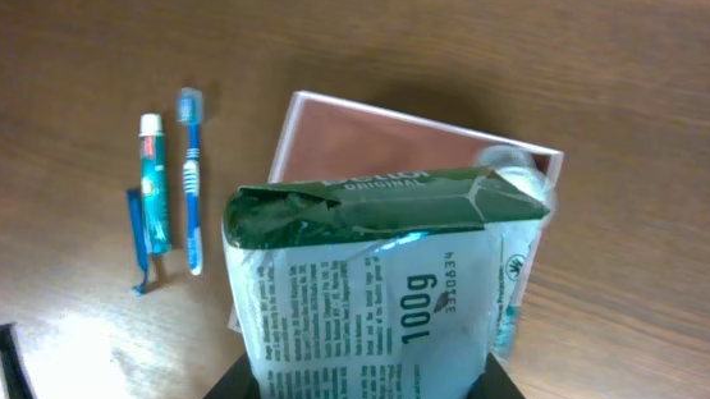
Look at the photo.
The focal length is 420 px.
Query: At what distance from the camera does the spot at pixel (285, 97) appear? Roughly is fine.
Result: Estimated at 42 cm.
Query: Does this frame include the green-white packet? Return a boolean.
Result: true
